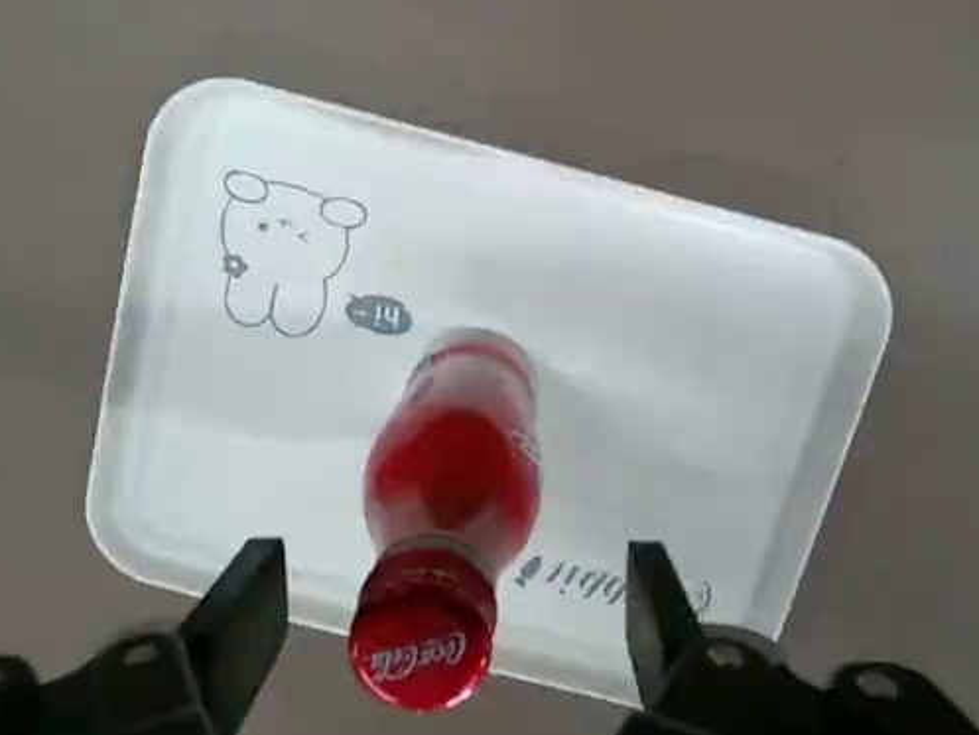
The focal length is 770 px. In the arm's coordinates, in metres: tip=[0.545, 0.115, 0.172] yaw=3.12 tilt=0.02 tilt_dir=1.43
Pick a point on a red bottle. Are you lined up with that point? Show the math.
Red bottle: pixel (454, 464)
Going straight down, the gripper lands at: (459, 566)
Error right in the picture ≈ -0.004 m
Error up in the picture ≈ 0.008 m
Picture right, in the arm's axes = (cos(yaw), sin(yaw)) = (cos(3.12), sin(3.12)) = (-1.000, 0.022)
Picture up, in the arm's axes = (-sin(yaw), cos(yaw)) = (-0.022, -1.000)
Move = error right × picture right + error up × picture up = -0.004 × (-1.000, 0.022) + 0.008 × (-0.022, -1.000) = (0.004, -0.008) m
New position = tip + move = (0.545, 0.115) + (0.004, -0.008) = (0.549, 0.107) m
Length of the move = √(0.004² + (-0.008)²) = 0.009 m
Lined up (within 0.02 m)? 0.009 < 0.02, so yes
